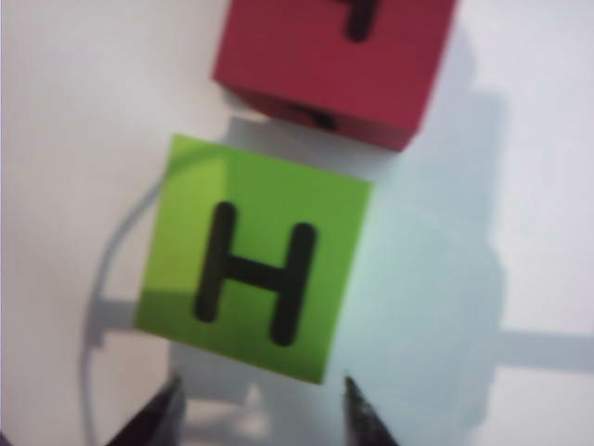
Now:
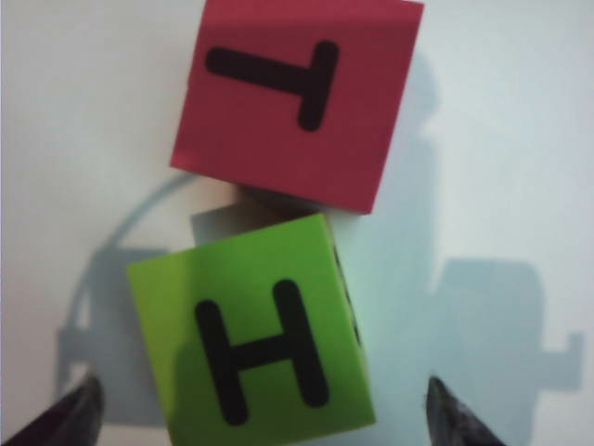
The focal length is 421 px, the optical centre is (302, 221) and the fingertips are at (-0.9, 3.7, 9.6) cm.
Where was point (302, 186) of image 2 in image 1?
[344, 101]
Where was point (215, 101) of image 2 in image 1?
[259, 10]
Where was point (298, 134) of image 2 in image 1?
[344, 45]
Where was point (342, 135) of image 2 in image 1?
[391, 48]
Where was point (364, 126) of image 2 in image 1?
[414, 39]
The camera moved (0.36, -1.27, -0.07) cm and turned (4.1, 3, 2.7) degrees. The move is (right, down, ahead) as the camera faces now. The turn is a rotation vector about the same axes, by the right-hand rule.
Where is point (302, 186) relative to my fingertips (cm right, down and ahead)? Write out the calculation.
Same point in image 1: (344, 101)
Lens distortion: small
Corrected for the turn = (344, 101) rotated by (-4.1, -3, -2.7) degrees = (316, 132)
Disparity in y = 132 - 186 = -54 px
Pixels from centre = 132 - 221 = -89 px
Depth = (focal length * move down - pixels from centre * move ahead) / disparity = (421 * (-1.27) - (-89) * (-0.07)) / (-54) = (-534.67 - 6.23) / (-54) = -540.9 / (-54) = 10.0 cm
Right of the camera = (x - centre x) * depth / focal length = (302 - 302) * 10.0 / 421 = 0.0 cm
Down from the camera = (y - centre y) * depth / focal length = (186 - 221) * 10.0 / 421 = -0.8 cm
From the fingertips = (right, down, depth) - fingertips = (0.0, -0.8, 10.0) - (-0.9, 3.7, 9.6) = (0.9, -4.5, 0.4) cm
Between the fingers? no
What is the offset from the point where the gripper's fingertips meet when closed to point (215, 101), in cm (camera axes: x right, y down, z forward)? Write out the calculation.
Same point in image 1: (259, 10)
Lens distortion: small
Corrected for the turn = (259, 10) rotated by (-4.1, -3, -2.7) degrees = (229, 48)
Disparity in y = 48 - 101 = -53 px
Pixels from centre = 48 - 221 = -173 px
Depth = (focal length * move down - pixels from centre * move ahead) / disparity = (421 * (-1.27) - (-173) * (-0.07)) / (-53) = (-534.67 - 12.11) / (-53) = -546.78 / (-53) = 10.3 cm
Right of the camera = (x - centre x) * depth / focal length = (215 - 302) * 10.3 / 421 = -2.1 cm
Down from the camera = (y - centre y) * depth / focal length = (101 - 221) * 10.3 / 421 = -2.9 cm
From the fingertips = (right, down, depth) - fingertips = (-2.1, -2.9, 10.3) - (-0.9, 3.7, 9.6) = (-1.2, -6.6, 0.7) cm
Between the fingers? no
